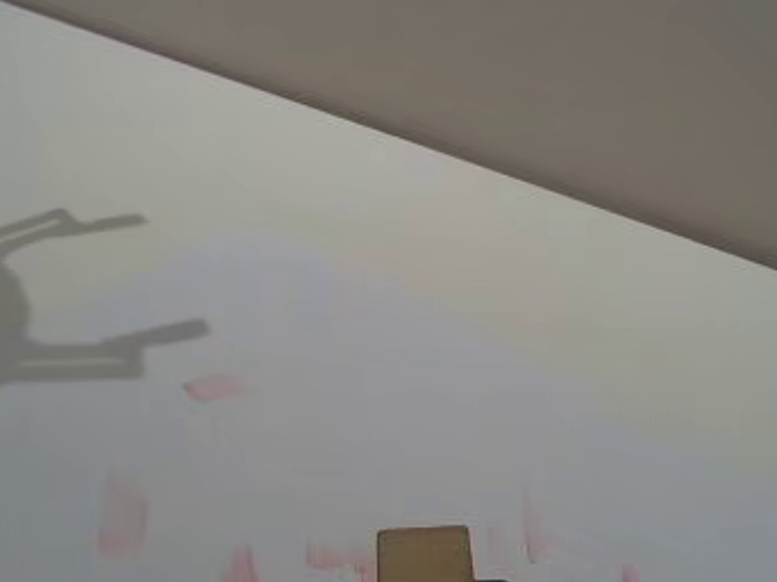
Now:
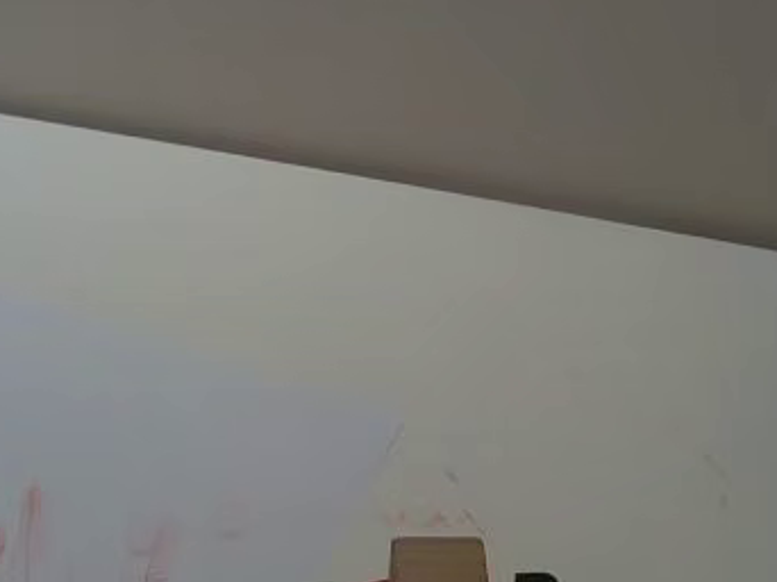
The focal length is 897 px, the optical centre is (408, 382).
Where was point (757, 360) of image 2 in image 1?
out of view
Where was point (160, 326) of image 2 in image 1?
[719, 437]
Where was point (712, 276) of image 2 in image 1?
out of view
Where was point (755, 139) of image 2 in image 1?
out of view
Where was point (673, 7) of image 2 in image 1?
out of view
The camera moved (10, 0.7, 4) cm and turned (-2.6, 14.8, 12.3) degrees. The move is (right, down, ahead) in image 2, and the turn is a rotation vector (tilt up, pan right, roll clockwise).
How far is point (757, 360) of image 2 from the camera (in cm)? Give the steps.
Match in image 1: out of view, so can't triangulate
Depth ≈ 28.6 cm
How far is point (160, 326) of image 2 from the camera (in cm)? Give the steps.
Match in image 1: (719, 437)
Lens distortion: small
Corrected for the turn = (719, 437) rotated by (2.6, -14.8, -12.3) degrees = (477, 355)
Parallax in x = 477 − 160 = 317 px
Pixels from centre = 477 − 408 = 69 px
Depth = (focal length × move right − pixels from centre × move ahead) / parallax = (897 × 10 − 69 × 4) / 317 = (8970 − 276) / 317 = 8694 / 317 = 27.4 cm
